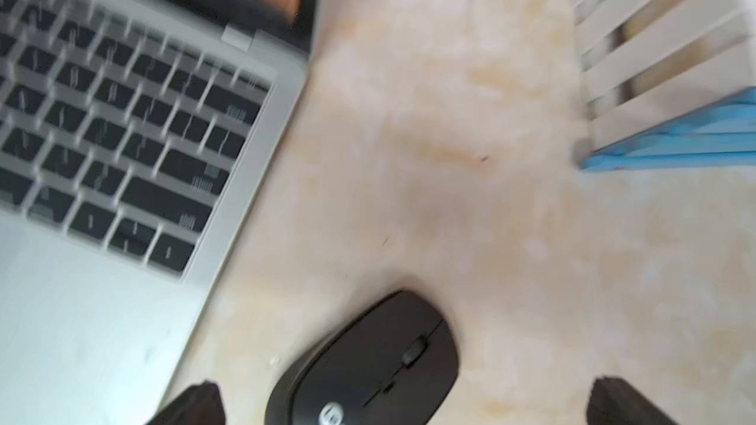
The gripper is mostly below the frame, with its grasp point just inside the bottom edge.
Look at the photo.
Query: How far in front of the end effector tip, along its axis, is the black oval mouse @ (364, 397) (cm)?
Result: Approx. 5.6 centimetres.
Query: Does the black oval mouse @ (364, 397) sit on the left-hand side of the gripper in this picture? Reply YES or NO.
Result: YES.
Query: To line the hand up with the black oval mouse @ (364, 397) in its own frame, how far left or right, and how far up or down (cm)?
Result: Left 1.7 centimetres; down 6.8 centimetres.
